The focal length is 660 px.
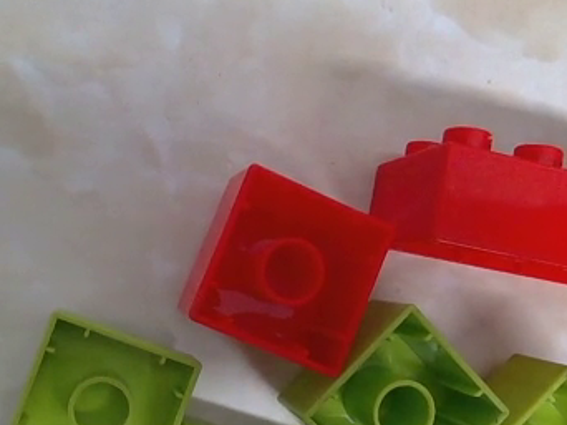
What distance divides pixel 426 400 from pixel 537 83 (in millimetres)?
85

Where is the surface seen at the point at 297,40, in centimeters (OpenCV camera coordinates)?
(0.3, -3.9, 15.4)

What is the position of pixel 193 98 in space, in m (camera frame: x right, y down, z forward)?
(-0.020, -0.025, 0.146)

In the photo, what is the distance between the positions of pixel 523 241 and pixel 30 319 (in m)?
0.100

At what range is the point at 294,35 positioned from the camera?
0.505 ft

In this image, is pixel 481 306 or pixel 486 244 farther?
pixel 481 306

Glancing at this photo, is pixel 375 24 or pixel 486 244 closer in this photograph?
pixel 486 244

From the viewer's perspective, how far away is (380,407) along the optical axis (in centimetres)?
13.8

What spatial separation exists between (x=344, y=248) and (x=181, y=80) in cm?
5.2

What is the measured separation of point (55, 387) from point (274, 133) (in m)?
0.073

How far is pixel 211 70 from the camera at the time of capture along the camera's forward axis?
0.485ft

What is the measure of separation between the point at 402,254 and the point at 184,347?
0.055 metres

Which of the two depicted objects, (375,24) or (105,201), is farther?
(375,24)

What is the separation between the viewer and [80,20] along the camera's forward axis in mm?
140

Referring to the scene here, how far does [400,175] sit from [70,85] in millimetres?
73

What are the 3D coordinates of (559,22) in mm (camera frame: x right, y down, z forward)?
(67, -46, 173)

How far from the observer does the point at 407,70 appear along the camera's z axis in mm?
161

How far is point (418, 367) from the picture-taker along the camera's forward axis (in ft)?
0.468

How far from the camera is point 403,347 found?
142 mm

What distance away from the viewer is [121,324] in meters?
0.138

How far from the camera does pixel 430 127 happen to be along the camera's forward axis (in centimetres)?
16.2
